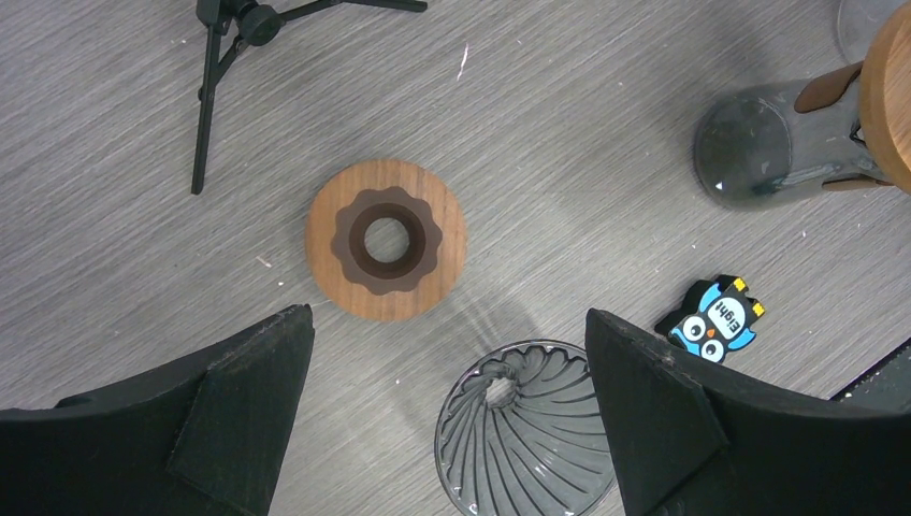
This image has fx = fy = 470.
1. How far does the TCP still need to travel forward to reach the level of the tripod seen at (260, 22)?
0.163 m
2. Is the tool tip left of the tripod seen at (260, 22)? Yes or no?
no
